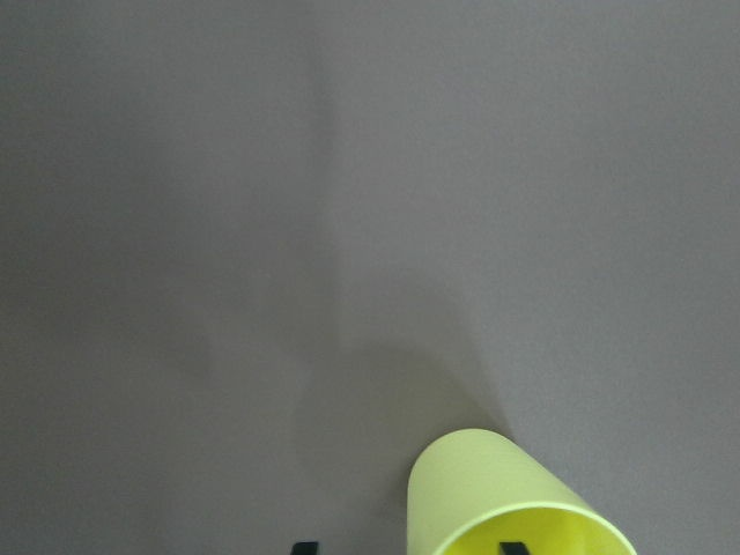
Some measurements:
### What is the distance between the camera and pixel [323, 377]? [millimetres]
243 mm

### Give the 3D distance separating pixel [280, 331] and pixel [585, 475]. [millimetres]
161 mm

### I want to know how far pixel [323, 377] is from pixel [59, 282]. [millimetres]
120 mm

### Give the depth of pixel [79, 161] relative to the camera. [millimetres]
224 mm

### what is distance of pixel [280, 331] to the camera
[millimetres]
239 mm

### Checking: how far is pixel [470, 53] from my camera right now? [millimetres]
228 mm

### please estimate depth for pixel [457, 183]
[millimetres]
235 mm

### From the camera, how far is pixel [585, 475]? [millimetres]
258 mm

